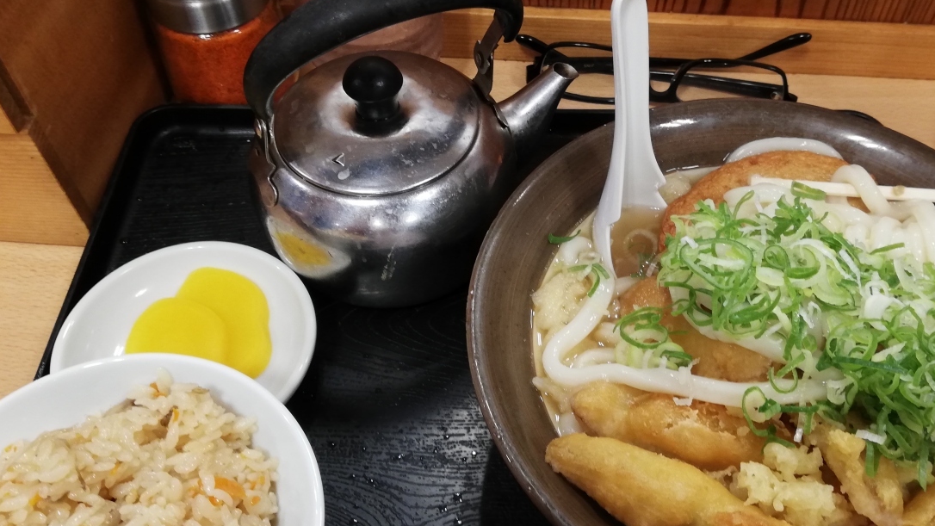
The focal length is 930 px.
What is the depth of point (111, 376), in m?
0.321
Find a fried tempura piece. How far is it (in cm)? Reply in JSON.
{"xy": [684, 510], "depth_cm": 29.0}
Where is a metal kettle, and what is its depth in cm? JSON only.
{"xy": [390, 136], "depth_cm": 36.8}
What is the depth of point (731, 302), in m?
0.316
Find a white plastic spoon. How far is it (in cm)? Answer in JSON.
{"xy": [629, 122], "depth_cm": 36.3}
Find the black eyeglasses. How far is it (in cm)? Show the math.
Location: (666, 71)
Edges: (528, 67), (788, 78)
Size in the image = √((788 - 528)² + (78 - 67)²) = 260 px
Physical size ≈ 14.1 cm
Distance from the camera = focal length · physical size / size in the image = 930 · 14.1 / 260 = 50.4 cm
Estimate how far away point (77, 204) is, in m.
0.426
